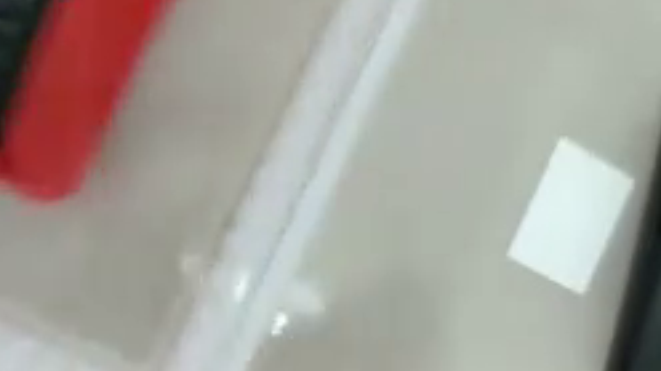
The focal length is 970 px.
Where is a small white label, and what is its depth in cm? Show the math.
Position in the image: (574, 212)
Edge pixels: (541, 277), (601, 157)
Size in the image = sqrt((601 - 541)**2 + (277 - 157)**2) = 134 px
True size ~ 5.2 cm
Distance from the camera = focal length * true size / size in the image = 970 * 5.2 / 134 = 37.6 cm
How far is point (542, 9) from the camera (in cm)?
36.6
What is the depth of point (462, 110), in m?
0.36
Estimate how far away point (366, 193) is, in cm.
35.2
